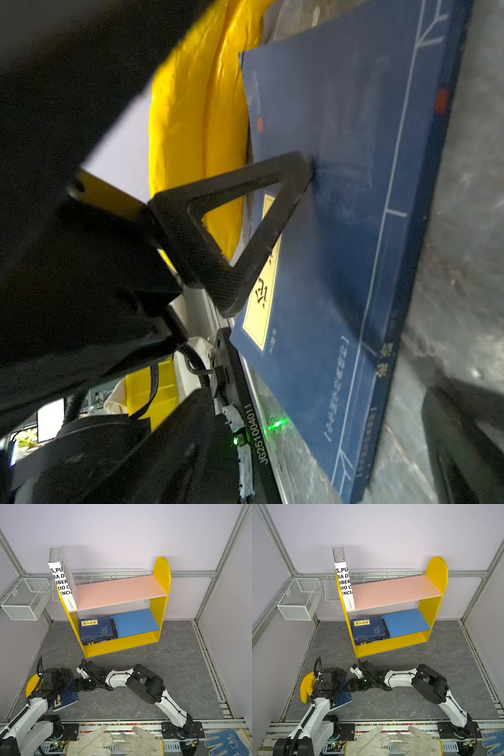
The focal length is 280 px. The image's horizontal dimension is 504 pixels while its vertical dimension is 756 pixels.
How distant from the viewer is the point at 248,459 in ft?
0.726

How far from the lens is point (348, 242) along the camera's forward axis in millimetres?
113

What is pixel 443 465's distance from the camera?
0.072 m

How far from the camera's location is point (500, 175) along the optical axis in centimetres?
6.5

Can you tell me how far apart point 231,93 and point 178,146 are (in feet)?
0.176

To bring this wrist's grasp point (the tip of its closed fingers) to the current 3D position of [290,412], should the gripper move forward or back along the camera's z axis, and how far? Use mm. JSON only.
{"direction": "forward", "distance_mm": 66}

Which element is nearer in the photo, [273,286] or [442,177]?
[442,177]

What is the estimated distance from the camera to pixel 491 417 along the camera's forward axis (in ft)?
0.230

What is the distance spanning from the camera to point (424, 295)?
89mm

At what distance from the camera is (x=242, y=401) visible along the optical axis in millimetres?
247

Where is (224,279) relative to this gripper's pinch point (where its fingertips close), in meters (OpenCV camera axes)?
(-0.032, -0.036, 0.044)

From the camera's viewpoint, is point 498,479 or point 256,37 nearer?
point 498,479

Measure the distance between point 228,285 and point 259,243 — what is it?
23 mm

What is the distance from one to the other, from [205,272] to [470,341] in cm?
10.9

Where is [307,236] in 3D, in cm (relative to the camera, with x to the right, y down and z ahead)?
(2.8, -0.7, 13.9)

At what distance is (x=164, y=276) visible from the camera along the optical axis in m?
0.131

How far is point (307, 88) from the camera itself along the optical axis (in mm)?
130

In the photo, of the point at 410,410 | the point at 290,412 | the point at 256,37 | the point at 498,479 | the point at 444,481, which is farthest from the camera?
the point at 256,37

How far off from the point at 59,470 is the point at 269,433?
4.89 inches

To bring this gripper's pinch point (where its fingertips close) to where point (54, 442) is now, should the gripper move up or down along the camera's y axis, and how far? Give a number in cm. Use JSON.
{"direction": "down", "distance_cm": 6.2}

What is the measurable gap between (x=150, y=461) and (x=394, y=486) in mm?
94

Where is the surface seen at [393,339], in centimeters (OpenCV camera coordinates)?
(5.3, 3.1, 9.9)

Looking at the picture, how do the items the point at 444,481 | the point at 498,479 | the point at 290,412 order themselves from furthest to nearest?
the point at 290,412
the point at 444,481
the point at 498,479

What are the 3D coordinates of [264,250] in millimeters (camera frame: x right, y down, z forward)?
(7, -1, 137)

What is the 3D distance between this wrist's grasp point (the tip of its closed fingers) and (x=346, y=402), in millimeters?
35

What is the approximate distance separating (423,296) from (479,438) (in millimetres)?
42

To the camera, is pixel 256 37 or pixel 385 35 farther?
pixel 256 37
